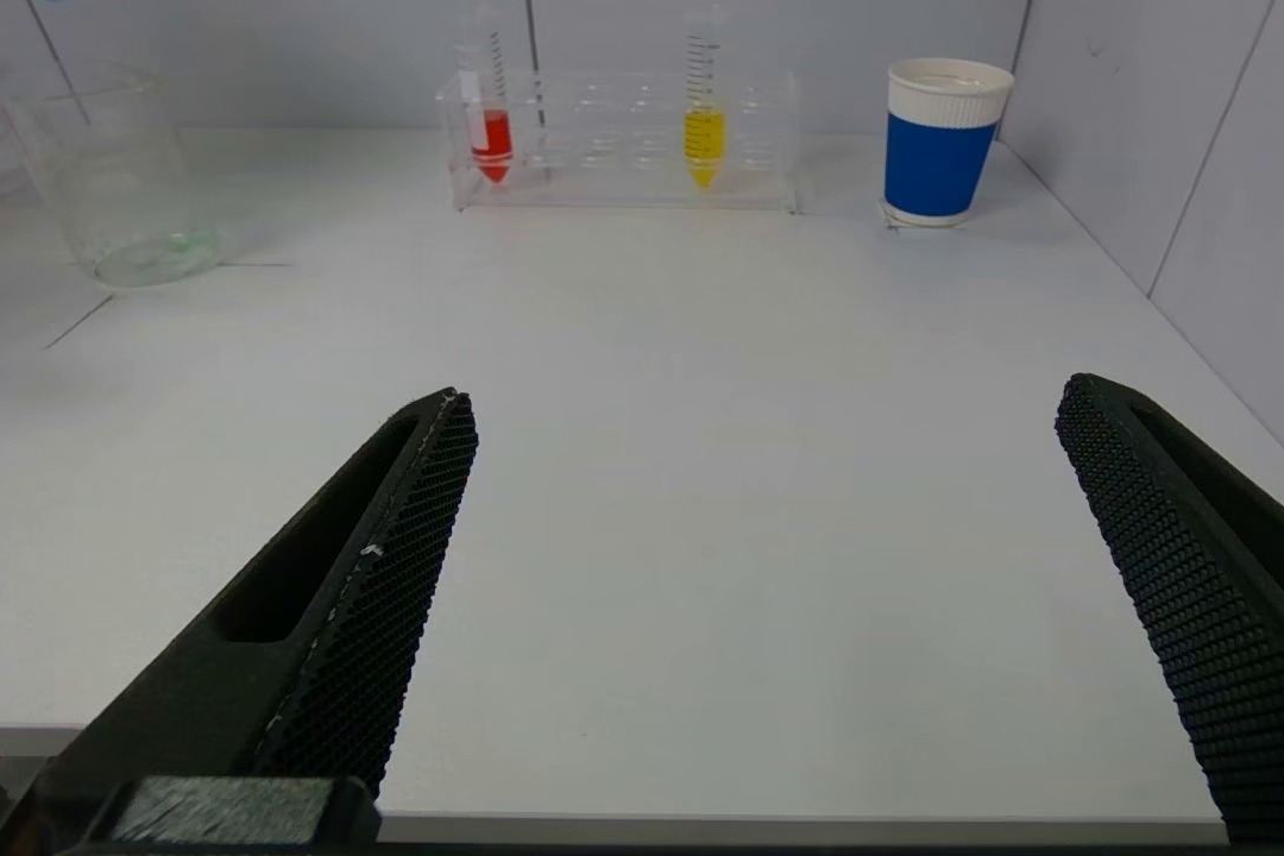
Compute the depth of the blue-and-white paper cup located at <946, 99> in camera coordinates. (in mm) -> 461 millimeters
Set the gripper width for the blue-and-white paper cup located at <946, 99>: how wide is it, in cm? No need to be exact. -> 6 centimeters
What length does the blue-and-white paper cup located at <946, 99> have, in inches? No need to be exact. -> 4 inches
